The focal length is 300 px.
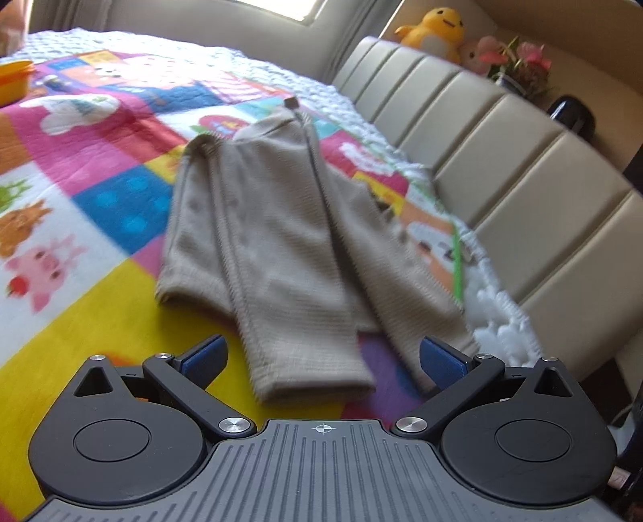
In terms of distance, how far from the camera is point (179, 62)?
24.50 inches

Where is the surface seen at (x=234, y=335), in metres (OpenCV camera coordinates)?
(-0.060, 0.048, 0.193)

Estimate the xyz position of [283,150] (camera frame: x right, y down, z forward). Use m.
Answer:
(-0.045, -0.131, 0.326)

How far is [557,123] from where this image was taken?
42.7 cm

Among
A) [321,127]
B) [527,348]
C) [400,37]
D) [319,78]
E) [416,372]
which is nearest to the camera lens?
[416,372]

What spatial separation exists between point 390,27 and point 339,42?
834 mm

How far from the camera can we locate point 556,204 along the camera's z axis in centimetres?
42.1

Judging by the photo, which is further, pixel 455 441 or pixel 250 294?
pixel 250 294

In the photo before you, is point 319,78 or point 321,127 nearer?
point 321,127

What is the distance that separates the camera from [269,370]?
164 mm

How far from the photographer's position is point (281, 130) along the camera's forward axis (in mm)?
359

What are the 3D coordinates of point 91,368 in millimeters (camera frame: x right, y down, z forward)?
(-75, 34, 71)

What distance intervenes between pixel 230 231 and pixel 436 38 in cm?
138.6

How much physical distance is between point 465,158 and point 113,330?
0.72m

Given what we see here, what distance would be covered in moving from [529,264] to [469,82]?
0.51 m

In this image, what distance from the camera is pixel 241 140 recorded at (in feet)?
1.10

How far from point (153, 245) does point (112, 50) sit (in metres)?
0.82

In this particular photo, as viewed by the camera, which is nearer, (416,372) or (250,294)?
(250,294)

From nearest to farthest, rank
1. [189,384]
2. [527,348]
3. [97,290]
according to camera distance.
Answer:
[189,384], [97,290], [527,348]

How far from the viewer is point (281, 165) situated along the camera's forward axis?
31.9 centimetres

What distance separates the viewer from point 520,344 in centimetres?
38.8

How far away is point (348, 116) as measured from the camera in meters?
0.86

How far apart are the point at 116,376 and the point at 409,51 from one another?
1178 mm
